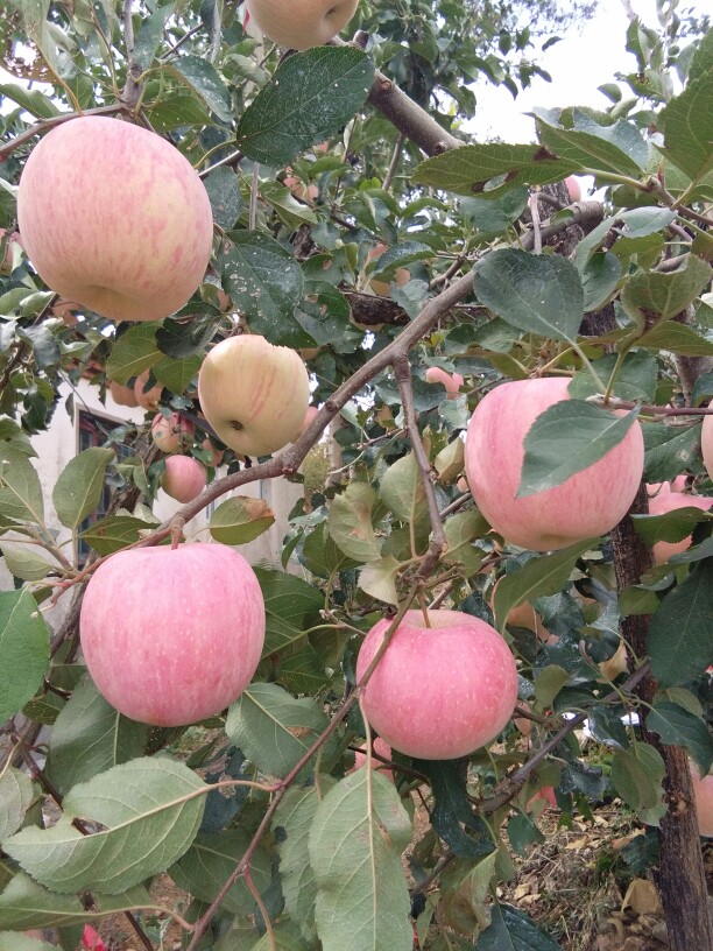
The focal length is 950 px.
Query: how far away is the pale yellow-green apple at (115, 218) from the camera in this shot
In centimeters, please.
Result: Somewhere near 38.9 centimeters.
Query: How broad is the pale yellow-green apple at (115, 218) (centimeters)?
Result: About 7.7 centimeters, judging by the image.
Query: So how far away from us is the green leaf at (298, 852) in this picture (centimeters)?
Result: 39.5 centimeters or so.
